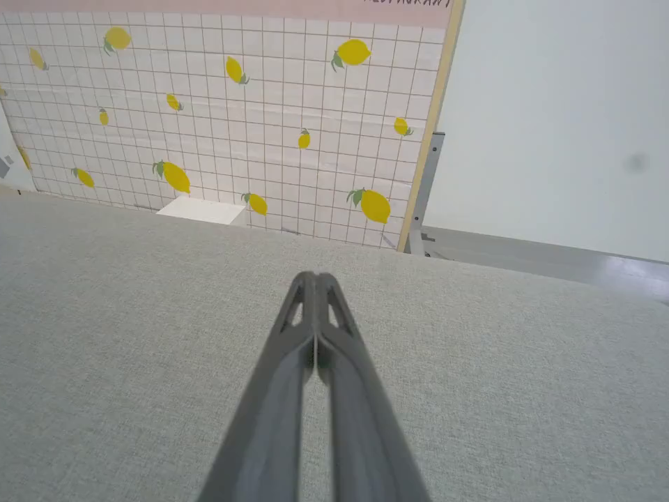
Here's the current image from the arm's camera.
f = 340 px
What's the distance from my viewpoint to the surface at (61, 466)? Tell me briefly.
The range from the camera to the surface at (61, 466) is 7.5 inches.
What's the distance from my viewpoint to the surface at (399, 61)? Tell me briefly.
The range from the camera to the surface at (399, 61) is 29.9 inches.
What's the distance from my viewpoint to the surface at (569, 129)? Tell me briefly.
The range from the camera to the surface at (569, 129) is 36.7 inches.
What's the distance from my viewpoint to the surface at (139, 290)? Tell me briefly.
The range from the camera to the surface at (139, 290) is 12.8 inches.
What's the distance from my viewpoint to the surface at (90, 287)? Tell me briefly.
The range from the camera to the surface at (90, 287) is 12.7 inches.
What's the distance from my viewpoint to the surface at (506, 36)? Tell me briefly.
The range from the camera to the surface at (506, 36) is 33.3 inches.
